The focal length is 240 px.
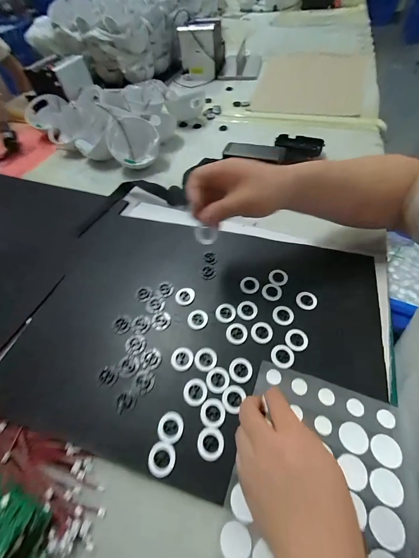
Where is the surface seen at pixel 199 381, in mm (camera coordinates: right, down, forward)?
(-13, 127, 299)

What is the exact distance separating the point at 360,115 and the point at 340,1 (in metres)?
1.66

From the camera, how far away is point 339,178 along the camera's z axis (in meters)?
0.31

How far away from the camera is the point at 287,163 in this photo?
519 millimetres

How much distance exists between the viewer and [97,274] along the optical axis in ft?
1.64

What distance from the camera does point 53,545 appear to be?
221 millimetres

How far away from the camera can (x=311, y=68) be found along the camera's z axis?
100.3 centimetres

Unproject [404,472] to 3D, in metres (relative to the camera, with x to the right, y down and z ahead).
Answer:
(0.193, 0.191, 0.238)

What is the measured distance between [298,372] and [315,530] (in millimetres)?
137

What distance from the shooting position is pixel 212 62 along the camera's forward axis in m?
0.84

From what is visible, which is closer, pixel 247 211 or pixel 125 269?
pixel 247 211

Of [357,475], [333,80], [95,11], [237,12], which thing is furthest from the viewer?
[237,12]

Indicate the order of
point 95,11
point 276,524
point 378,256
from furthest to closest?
point 95,11 → point 378,256 → point 276,524

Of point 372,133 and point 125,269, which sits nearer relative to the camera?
point 125,269

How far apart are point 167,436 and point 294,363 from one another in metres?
0.17

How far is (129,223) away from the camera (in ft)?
1.60

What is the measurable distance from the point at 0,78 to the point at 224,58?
2.735 feet

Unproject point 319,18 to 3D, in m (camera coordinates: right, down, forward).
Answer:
(0.580, -1.383, 1.275)

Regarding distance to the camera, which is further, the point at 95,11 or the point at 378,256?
the point at 95,11

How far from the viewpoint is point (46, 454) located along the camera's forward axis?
0.27 m

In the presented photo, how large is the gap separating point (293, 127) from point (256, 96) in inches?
21.24

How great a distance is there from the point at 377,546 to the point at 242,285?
0.29m

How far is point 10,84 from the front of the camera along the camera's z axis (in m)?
0.92
